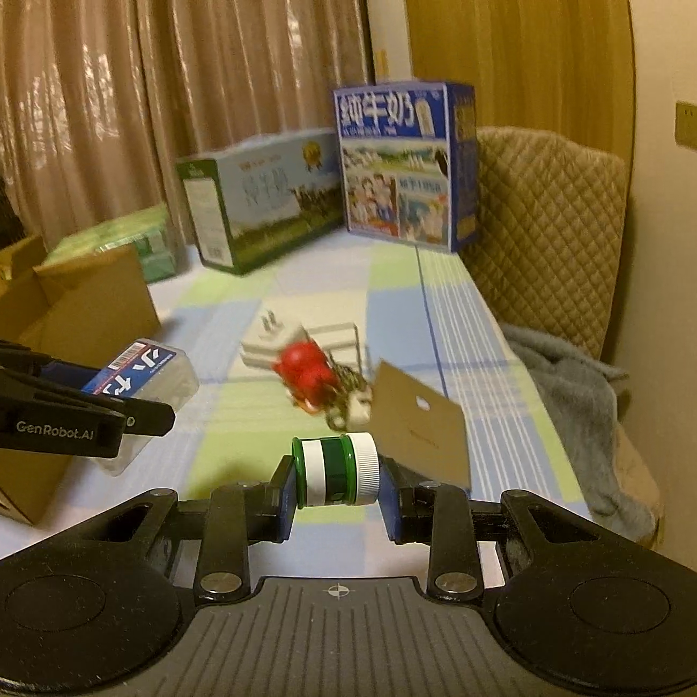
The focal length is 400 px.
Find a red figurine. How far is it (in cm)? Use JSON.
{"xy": [301, 366], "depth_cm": 36.9}
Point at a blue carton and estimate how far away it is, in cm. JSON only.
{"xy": [408, 146], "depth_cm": 55.3}
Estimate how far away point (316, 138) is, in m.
0.63
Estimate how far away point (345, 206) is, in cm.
71.0
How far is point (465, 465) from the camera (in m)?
0.29
